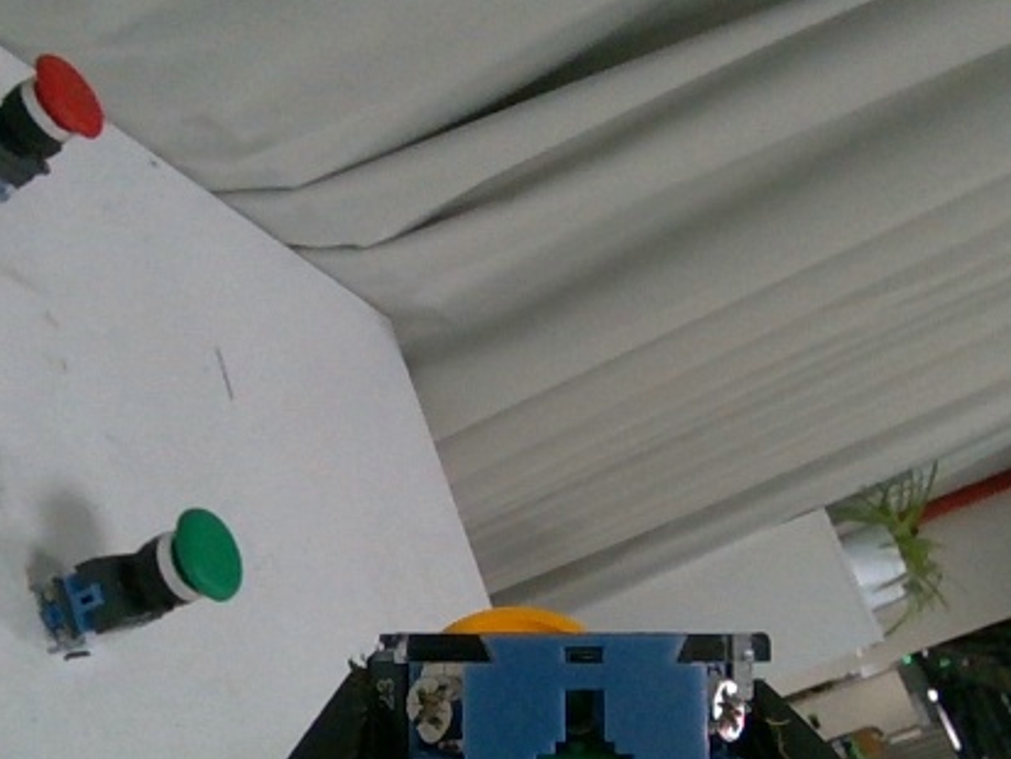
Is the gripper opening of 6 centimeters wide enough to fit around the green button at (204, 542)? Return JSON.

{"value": true}

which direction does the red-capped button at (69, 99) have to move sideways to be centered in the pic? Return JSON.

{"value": "right"}

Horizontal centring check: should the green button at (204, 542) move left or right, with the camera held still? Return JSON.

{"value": "right"}

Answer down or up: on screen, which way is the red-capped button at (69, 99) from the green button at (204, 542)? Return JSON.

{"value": "up"}

